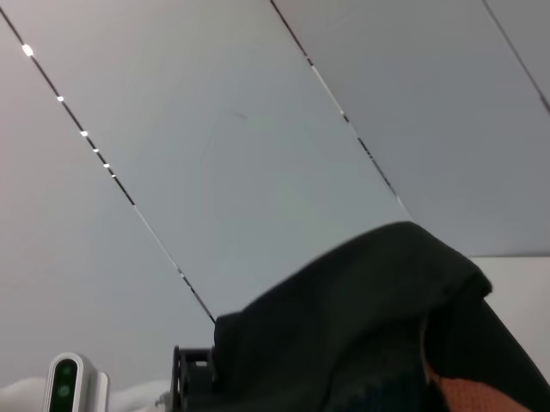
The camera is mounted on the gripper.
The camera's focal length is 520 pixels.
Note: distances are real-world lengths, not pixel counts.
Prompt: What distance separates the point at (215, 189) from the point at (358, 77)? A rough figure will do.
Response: 0.30 m

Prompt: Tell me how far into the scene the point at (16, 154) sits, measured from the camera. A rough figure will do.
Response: 0.82 m

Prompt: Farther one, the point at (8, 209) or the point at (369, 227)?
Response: the point at (369, 227)

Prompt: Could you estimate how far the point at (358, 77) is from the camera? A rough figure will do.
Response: 0.87 m

